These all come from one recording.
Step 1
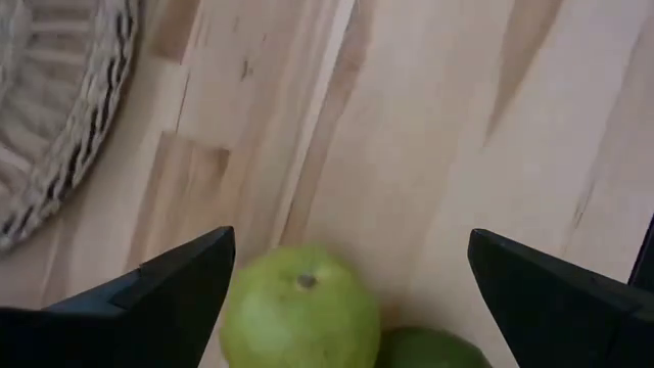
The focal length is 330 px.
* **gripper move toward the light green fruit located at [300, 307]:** 24 mm to the left, then 51 mm down, then 31 mm forward.
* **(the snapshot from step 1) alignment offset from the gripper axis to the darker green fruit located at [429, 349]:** 44 mm to the right, then 88 mm down.
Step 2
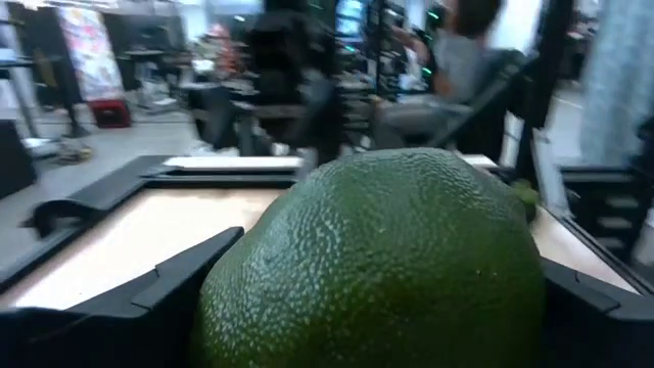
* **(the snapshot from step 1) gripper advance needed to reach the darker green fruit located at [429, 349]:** 40 mm.
